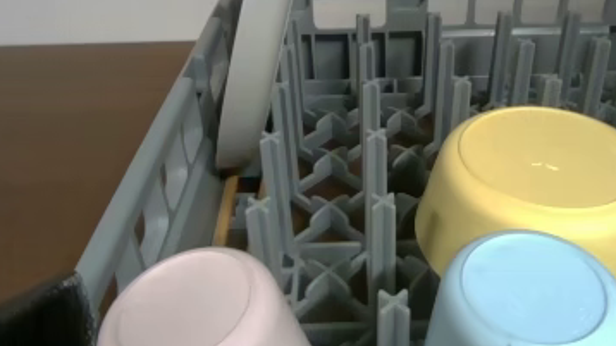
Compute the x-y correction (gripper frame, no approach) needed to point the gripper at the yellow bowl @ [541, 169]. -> Go 8.3 centimetres to the right and 6.2 centimetres down.
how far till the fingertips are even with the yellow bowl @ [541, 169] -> 14.3 centimetres in the pointing direction.
